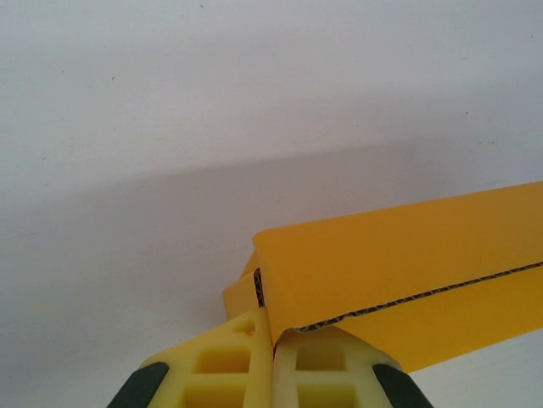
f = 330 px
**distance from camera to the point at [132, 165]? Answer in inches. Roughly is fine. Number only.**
8

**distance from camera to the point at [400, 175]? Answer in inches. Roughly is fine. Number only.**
9

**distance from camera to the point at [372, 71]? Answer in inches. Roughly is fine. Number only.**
10

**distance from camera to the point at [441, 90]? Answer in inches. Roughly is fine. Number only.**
10

